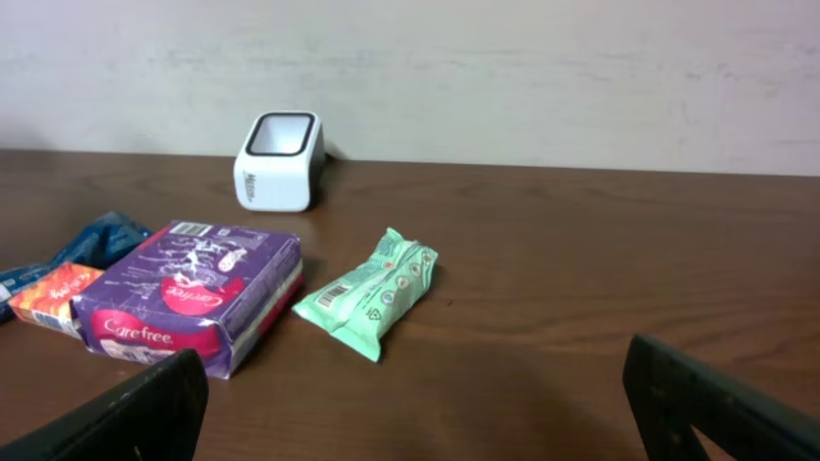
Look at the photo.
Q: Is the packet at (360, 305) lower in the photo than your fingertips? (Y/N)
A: N.
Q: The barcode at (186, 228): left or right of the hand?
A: left
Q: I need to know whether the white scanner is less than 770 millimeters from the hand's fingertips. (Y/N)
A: Y.
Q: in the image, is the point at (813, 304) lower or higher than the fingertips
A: Higher.
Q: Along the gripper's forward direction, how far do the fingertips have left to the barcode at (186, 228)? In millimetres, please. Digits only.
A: 245
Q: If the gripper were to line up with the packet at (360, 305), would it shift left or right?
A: left
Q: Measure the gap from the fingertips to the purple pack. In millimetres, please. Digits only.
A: 235
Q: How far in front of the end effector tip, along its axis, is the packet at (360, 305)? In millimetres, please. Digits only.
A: 188
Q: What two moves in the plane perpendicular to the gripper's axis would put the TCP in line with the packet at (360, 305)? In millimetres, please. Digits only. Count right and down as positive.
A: -35, 111
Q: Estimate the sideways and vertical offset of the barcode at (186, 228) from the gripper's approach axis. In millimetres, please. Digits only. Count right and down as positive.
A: -188, 74
